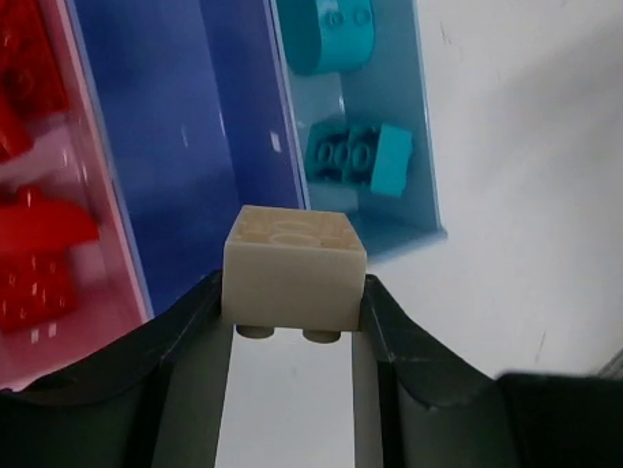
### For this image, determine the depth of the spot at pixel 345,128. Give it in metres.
Approximately 0.277m.

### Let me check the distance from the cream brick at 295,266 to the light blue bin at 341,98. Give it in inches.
They're about 8.0in apart.

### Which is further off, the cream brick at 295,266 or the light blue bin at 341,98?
Looks like the light blue bin.

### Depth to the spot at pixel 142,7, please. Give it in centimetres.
24.8cm, roughly.

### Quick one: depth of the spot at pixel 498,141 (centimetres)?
Roughly 38.1cm from the viewpoint.

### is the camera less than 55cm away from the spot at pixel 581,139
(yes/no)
yes

